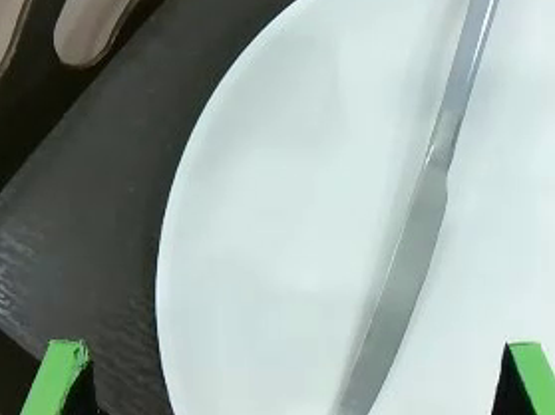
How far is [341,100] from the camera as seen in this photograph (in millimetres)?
235

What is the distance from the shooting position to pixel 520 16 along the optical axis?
24.8cm

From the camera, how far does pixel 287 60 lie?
0.231 metres

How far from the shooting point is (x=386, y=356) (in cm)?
24.0

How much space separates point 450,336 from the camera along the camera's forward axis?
24.4 cm

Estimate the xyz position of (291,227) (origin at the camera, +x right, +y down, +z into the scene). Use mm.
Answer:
(4, 6, 232)

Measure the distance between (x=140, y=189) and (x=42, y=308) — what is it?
53mm

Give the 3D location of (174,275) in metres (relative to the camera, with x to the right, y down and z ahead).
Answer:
(-0.032, 0.021, 0.222)

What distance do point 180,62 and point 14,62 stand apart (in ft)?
0.197

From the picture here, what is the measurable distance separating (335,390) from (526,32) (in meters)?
0.145

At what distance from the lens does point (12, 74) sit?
0.706 feet

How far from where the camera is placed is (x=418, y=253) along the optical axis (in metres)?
0.242

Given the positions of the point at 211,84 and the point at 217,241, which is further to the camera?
the point at 211,84

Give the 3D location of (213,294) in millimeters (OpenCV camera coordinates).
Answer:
(-20, 27, 225)

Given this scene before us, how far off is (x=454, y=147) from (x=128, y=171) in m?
0.113

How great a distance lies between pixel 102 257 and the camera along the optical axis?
240 millimetres

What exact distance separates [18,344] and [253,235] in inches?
3.50

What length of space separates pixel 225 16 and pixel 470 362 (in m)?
0.151

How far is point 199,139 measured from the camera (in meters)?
0.225
